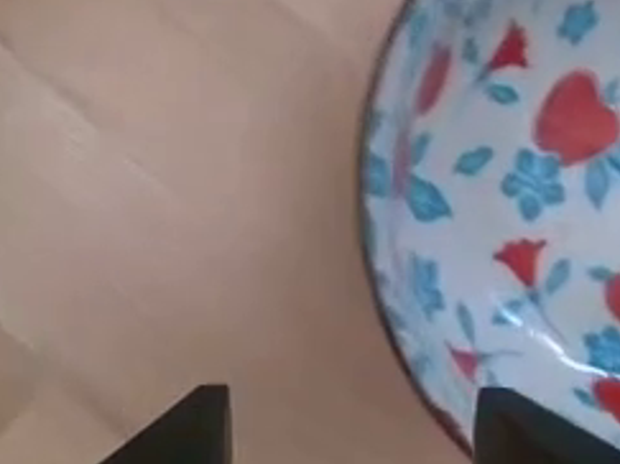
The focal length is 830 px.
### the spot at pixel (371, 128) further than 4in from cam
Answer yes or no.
Yes

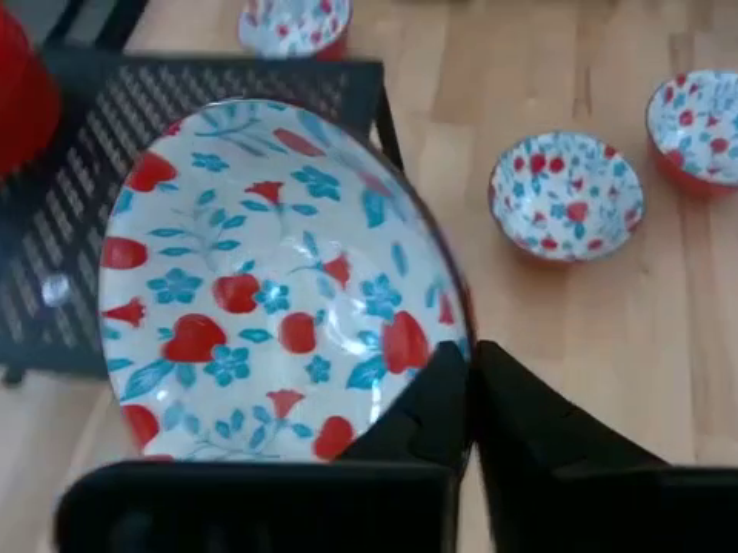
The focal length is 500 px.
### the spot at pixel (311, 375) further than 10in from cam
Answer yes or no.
No

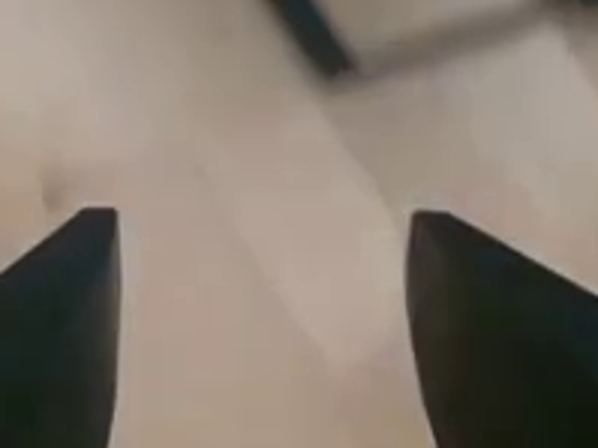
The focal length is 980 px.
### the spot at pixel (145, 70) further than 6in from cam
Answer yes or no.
Yes

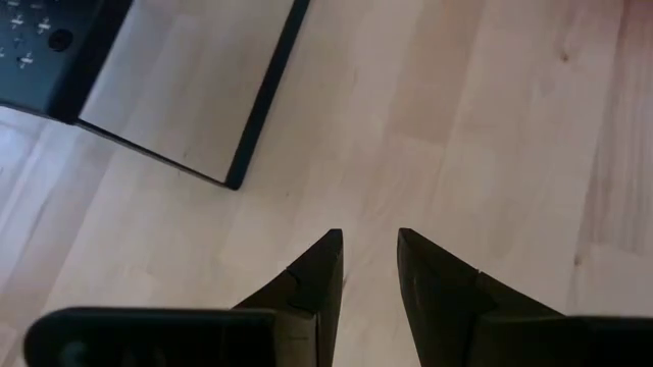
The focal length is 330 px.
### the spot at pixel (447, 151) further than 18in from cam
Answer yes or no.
No

